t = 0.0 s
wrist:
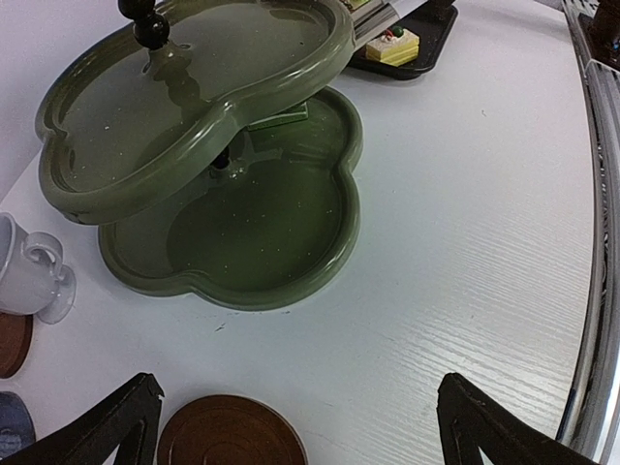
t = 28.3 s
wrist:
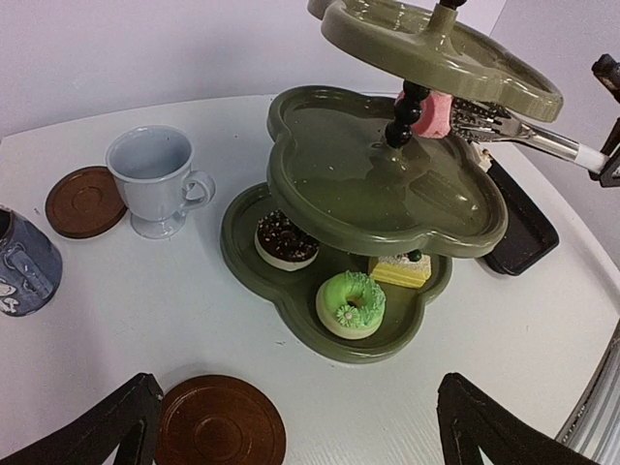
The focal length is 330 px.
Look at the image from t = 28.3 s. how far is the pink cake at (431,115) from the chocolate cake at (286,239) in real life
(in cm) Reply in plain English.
Straight line: 19 centimeters.

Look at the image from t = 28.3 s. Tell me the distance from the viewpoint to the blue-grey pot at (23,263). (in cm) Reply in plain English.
Its depth is about 20 centimeters.

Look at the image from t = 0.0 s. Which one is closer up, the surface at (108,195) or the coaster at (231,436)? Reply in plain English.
Going with the surface at (108,195).

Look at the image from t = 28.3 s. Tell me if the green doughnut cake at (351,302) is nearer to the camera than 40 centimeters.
yes

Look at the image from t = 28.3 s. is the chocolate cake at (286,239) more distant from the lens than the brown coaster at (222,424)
yes

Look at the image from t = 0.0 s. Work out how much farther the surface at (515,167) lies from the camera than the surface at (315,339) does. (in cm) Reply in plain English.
Looks like 5 centimeters.

